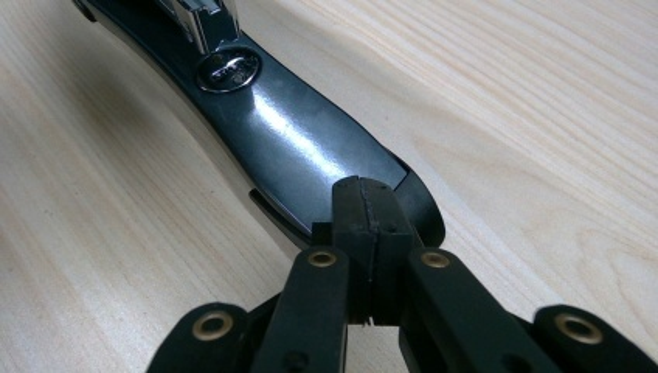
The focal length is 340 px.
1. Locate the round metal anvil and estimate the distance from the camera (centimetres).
<228, 70>, 14 cm
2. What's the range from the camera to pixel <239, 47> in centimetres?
14
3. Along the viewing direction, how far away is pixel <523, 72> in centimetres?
17
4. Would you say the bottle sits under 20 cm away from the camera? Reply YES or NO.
Not in the image
